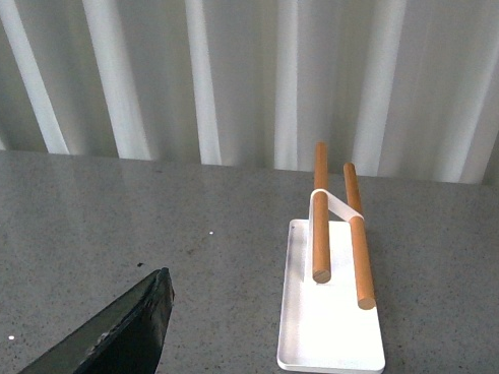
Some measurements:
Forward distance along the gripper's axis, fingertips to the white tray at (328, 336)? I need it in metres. About 0.216 m.
